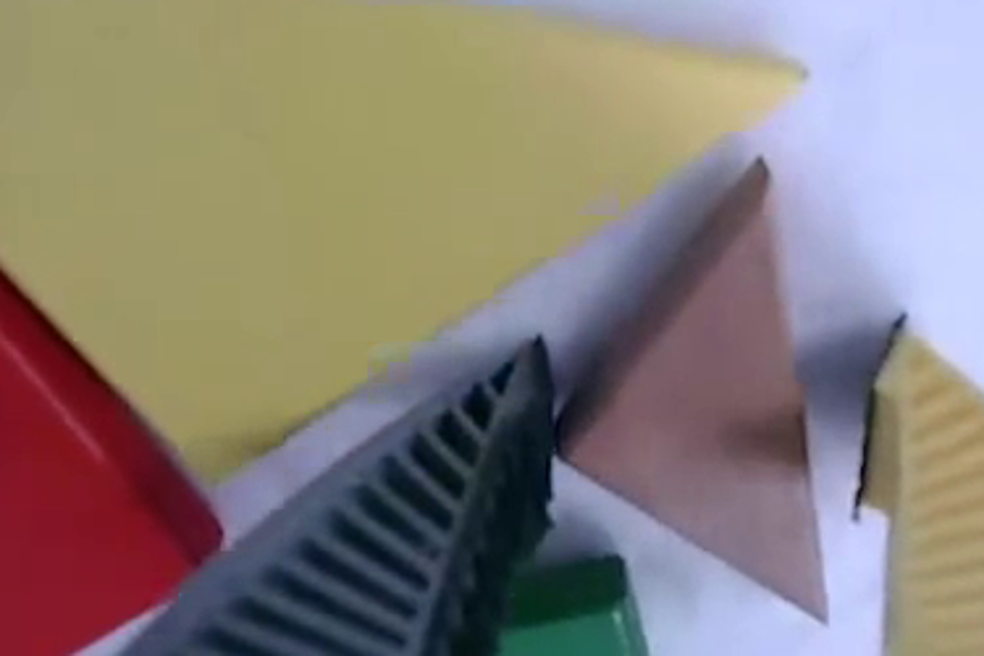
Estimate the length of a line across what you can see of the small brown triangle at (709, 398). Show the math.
Physical size: about 2.3 cm
Opposite edges: (563, 415), (801, 388)
Size in the image = sqrt((801 - 563)^2 + (415 - 388)^2) = 240 px
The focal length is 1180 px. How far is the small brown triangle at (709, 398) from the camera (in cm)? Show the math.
Distance = focal length * physical size / size in the image = 1180 * 2.3 / 240 = 11.3 cm
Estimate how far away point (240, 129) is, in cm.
10.2
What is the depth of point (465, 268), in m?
0.107
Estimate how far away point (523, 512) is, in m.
0.110
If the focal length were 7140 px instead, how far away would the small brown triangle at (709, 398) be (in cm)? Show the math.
Distance = focal length * physical size / size in the image = 7140 * 2.3 / 240 = 68.4 cm
